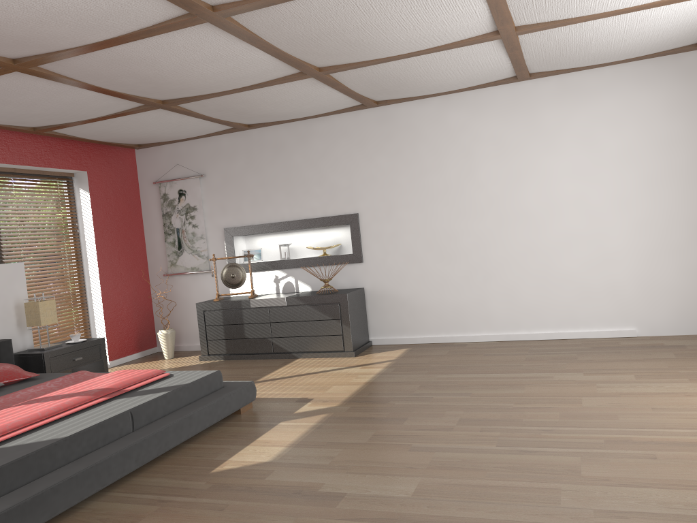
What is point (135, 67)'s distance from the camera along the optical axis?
12.5 ft

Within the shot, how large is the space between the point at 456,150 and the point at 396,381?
240cm

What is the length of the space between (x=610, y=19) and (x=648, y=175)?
1.84m

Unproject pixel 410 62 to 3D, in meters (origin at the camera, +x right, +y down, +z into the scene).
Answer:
(0.45, -1.45, 4.41)

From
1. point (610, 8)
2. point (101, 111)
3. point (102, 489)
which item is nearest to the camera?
point (102, 489)

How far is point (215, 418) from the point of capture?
150 inches

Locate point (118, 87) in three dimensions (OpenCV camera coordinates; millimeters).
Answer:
(-1637, -1236, 4289)

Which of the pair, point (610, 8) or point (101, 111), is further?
point (101, 111)

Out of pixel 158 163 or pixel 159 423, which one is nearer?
pixel 159 423

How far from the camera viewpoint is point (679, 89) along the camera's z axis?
513cm

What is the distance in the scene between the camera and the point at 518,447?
3038mm

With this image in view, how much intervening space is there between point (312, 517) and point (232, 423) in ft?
5.20

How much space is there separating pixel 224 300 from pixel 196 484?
3.43 m

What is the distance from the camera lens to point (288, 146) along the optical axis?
6428 millimetres

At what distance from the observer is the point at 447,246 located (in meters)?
5.91

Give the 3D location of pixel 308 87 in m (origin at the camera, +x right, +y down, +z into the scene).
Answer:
(-0.33, -1.40, 4.86)

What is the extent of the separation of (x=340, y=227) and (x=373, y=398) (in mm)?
2696

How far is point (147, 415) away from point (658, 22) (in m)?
4.07

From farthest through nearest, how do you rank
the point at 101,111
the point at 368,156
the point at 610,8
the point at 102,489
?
1. the point at 368,156
2. the point at 101,111
3. the point at 610,8
4. the point at 102,489

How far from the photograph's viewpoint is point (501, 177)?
5.69 meters

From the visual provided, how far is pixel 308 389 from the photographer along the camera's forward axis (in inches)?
183

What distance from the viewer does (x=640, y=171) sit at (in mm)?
5275

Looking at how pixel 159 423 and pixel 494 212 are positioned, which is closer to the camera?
pixel 159 423
